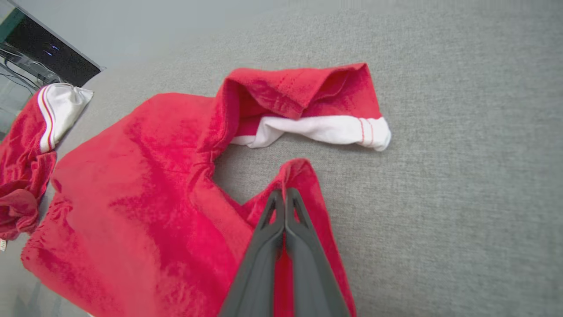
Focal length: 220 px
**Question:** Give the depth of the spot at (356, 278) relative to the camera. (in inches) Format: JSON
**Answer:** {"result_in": 4}

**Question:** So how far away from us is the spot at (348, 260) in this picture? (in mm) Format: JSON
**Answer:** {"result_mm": 112}

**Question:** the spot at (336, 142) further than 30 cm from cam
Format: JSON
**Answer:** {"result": false}

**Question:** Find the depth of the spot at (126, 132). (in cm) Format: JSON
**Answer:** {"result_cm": 18}

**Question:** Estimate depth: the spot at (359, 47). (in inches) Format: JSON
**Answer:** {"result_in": 7}

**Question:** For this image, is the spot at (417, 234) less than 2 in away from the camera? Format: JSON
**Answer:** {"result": false}

